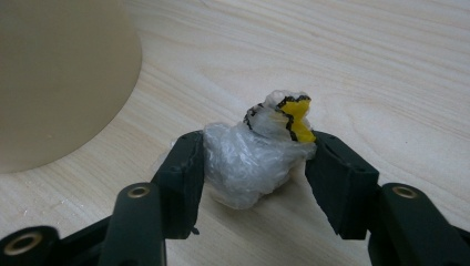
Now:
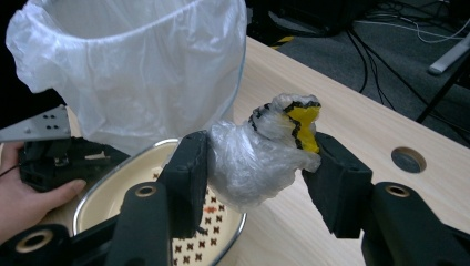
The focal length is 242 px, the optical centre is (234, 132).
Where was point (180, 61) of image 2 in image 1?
out of view
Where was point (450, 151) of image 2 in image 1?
out of view
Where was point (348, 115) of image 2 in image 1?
out of view
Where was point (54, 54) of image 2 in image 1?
out of view
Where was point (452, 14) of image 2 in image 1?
out of view
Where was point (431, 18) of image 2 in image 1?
out of view
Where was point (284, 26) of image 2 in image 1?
out of view
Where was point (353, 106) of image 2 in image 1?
out of view
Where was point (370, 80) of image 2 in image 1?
out of view
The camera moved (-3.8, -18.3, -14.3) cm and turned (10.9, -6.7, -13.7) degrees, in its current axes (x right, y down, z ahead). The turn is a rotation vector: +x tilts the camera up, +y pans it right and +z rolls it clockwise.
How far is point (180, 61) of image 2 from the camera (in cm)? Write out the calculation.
Match in image 1: out of view, so can't triangulate
Depth ≈ 24.6 cm
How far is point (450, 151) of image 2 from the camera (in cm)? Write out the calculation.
Match in image 1: out of view, so can't triangulate
Depth ≈ 38.5 cm
